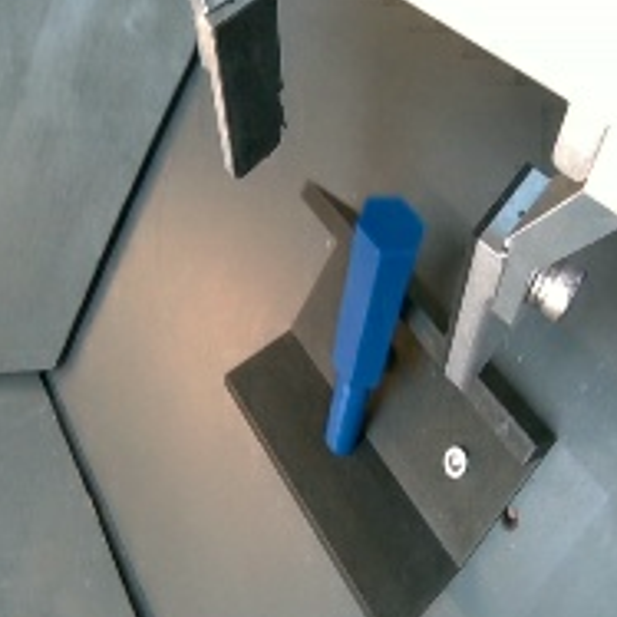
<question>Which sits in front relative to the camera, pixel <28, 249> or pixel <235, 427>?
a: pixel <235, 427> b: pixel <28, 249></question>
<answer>a</answer>
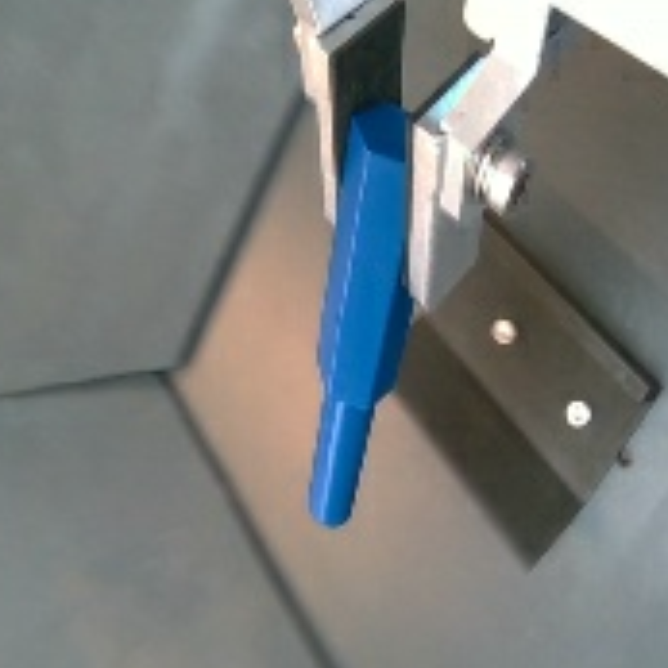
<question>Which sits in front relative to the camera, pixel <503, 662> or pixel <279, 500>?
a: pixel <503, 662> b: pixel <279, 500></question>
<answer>a</answer>
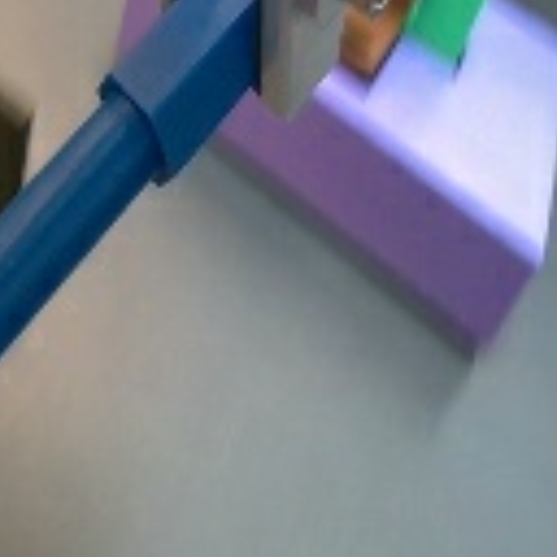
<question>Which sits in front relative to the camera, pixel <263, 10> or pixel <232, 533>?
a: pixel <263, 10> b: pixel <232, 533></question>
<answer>a</answer>
